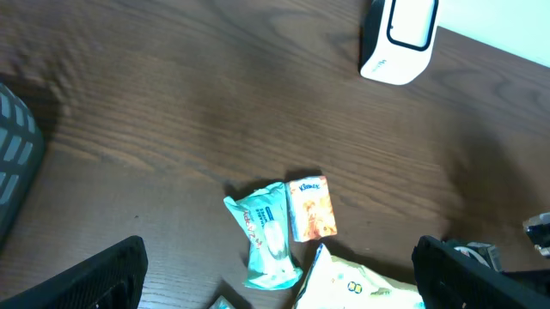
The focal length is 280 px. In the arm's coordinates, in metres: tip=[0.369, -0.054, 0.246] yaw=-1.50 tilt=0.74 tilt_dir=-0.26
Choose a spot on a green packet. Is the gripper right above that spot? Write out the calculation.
Green packet: pixel (259, 211)
Where the gripper would land: (214, 229)
Error right in the image ≈ 0.045 m
Error up in the image ≈ 0.022 m
Image right, in the arm's axes = (cos(yaw), sin(yaw)) = (cos(-1.50), sin(-1.50)) = (0.071, -0.997)
Image up, in the arm's axes = (-sin(yaw), cos(yaw)) = (0.997, 0.071)
Move = error right × image right + error up × image up = 0.045 × (0.071, -0.997) + 0.022 × (0.997, 0.071) = (0.025, -0.043) m
New position = tip + move = (0.369, -0.054) + (0.025, -0.043) = (0.394, -0.097) m
Distance to move = √(0.025² + (-0.043)²) = 0.050 m
Lined up (within 0.02 m)? 0.050 ≥ 0.02, so no
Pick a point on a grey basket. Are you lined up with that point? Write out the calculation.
Grey basket: pixel (21, 141)
Where the gripper would land: (214, 229)
Error right in the image ≈ -0.174 m
Error up in the image ≈ 0.077 m
Image right, in the arm's axes = (cos(yaw), sin(yaw)) = (cos(-1.50), sin(-1.50)) = (0.071, -0.997)
Image up, in the arm's axes = (-sin(yaw), cos(yaw)) = (0.997, 0.071)
Move = error right × image right + error up × image up = -0.174 × (0.071, -0.997) + 0.077 × (0.997, 0.071) = (0.064, 0.179) m
New position = tip + move = (0.369, -0.054) + (0.064, 0.179) = (0.433, 0.125) m
Distance to move = √(0.064² + 0.179²) = 0.190 m
Lined up (within 0.02 m)? 0.190 ≥ 0.02, so no
